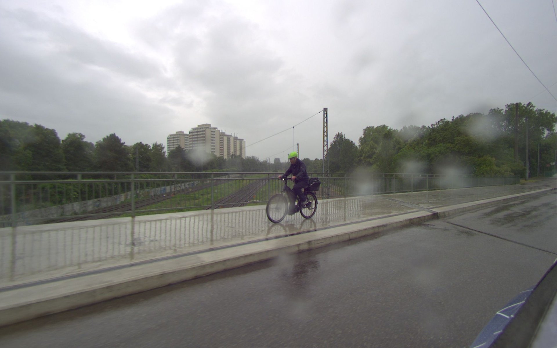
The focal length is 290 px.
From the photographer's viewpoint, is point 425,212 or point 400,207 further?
point 400,207

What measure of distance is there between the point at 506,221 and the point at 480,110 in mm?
88512

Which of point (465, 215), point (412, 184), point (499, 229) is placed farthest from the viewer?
point (412, 184)

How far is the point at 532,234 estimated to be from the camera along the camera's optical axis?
6942 millimetres

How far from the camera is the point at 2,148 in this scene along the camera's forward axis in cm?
4242

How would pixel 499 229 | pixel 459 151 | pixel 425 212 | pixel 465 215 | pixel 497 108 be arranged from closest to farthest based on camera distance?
1. pixel 499 229
2. pixel 425 212
3. pixel 465 215
4. pixel 459 151
5. pixel 497 108

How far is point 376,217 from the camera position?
26.6 ft

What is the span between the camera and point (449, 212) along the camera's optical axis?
34.0ft

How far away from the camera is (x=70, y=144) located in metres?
73.0

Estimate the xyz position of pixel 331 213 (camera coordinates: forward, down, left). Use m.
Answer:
(8.99, 1.27, -1.78)

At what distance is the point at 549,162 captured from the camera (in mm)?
70954

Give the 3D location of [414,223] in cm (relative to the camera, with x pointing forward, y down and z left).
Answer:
(847, 148, -411)

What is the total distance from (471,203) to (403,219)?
6.62m

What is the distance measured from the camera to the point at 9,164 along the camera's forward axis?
41679mm

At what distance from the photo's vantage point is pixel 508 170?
38.5m

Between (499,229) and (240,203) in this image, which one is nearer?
(499,229)

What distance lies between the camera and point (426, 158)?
153ft

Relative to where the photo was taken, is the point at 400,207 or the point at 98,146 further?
the point at 98,146

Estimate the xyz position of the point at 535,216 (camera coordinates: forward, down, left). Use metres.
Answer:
(9.99, 1.54, -9.05)

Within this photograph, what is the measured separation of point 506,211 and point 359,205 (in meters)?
5.85

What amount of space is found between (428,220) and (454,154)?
43.8 m

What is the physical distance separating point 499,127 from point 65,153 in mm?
108567

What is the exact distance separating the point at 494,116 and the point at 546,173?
18.1 metres
